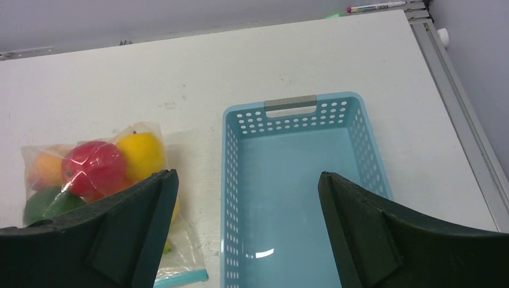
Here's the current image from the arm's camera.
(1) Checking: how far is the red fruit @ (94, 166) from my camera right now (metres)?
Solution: Somewhere near 0.329 meters.
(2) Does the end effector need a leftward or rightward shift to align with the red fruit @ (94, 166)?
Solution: Should be left.
